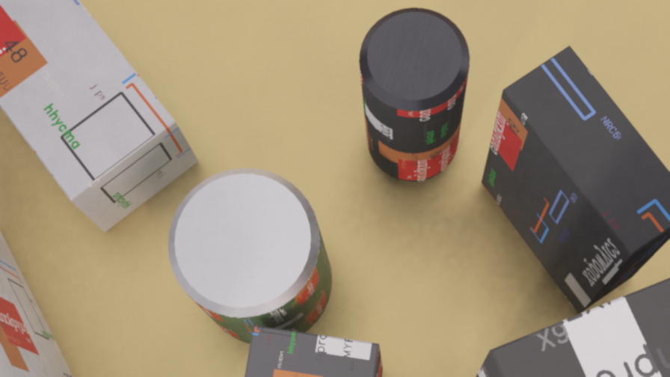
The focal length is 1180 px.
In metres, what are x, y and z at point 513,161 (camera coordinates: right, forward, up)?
(0.089, 0.591, 0.013)

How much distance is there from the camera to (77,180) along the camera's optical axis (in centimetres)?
62.0

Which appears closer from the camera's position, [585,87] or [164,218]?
[585,87]

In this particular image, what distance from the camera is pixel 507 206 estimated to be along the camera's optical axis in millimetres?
660

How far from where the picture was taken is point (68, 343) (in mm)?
673

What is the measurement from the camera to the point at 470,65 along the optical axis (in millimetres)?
703

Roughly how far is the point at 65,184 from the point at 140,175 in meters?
0.049

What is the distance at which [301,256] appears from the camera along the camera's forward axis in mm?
566

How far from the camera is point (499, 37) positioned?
707mm

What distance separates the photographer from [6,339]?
0.565 m

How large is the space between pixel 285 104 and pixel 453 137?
0.117 m

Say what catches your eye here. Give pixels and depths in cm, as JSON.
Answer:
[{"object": "can", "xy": [250, 253], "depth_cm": 56.8}, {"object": "box", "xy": [576, 179], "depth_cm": 51.9}]

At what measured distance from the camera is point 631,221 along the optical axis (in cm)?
51.3

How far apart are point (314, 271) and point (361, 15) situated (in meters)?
0.205

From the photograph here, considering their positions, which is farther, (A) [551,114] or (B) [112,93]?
(B) [112,93]

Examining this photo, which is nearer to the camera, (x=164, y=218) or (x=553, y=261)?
(x=553, y=261)

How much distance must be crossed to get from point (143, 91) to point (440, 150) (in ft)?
0.532

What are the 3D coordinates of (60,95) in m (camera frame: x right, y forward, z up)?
(-0.146, 0.633, 0.050)
